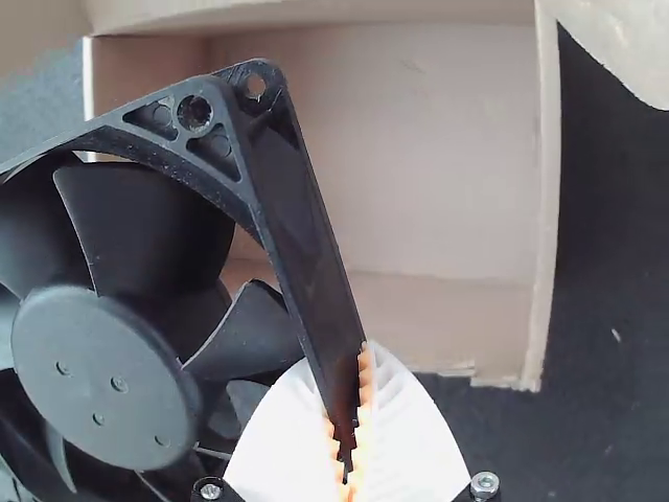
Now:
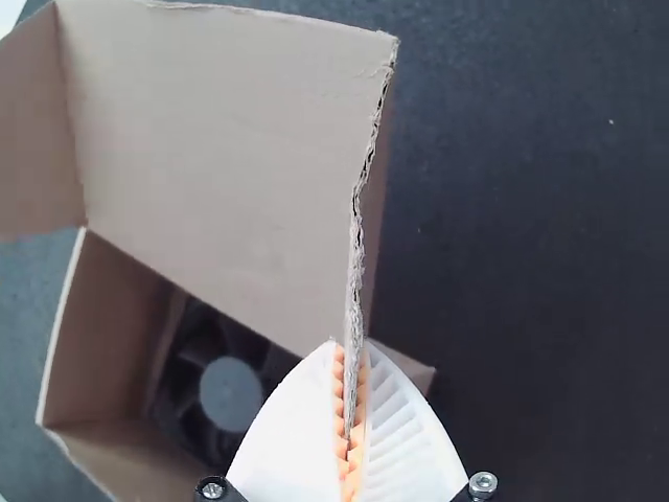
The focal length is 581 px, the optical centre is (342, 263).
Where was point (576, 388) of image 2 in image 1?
out of view
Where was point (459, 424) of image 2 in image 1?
[626, 128]
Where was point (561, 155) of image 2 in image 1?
out of view
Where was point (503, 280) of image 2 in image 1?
out of view
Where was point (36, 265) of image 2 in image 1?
[44, 132]
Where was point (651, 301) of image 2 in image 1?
out of view
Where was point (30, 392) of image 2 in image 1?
hidden
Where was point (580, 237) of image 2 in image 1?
out of view
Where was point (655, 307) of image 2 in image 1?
out of view
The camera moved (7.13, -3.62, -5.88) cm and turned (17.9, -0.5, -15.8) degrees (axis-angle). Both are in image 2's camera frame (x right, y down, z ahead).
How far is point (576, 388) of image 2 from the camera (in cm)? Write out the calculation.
In image 1: out of view, so can't triangulate
Estimated depth ≈ 26.1 cm
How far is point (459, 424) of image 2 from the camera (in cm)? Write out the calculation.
In image 1: (626, 128)
Lens distortion: too large to triangulate
Estimated depth ≈ 28.2 cm
